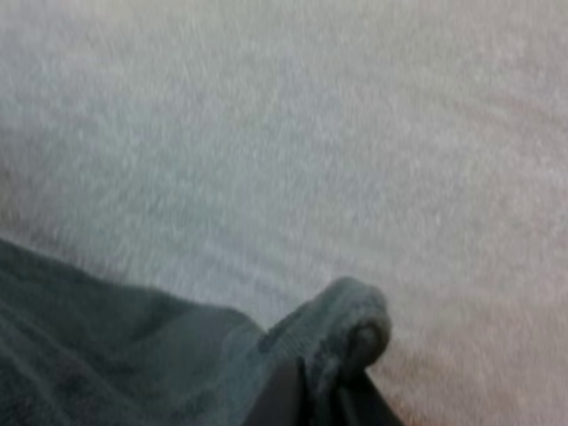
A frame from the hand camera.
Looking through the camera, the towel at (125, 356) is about 359 mm away.
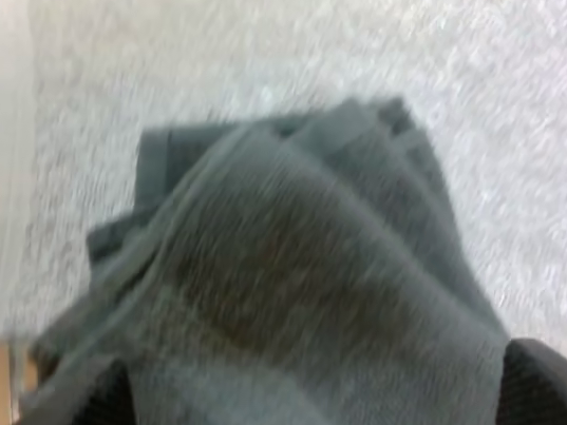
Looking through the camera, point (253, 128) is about 236 mm away.
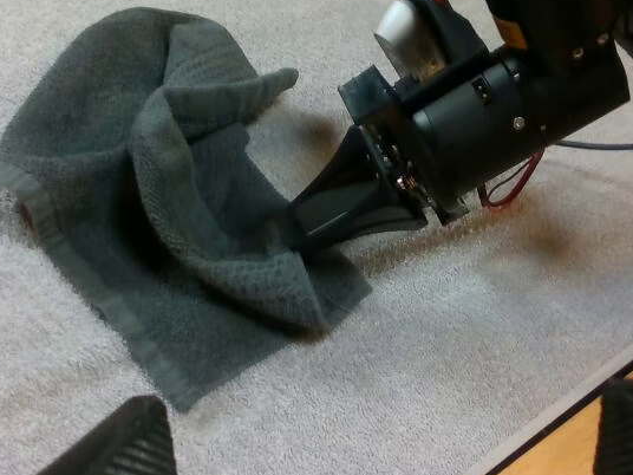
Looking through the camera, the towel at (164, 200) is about 402 mm away.
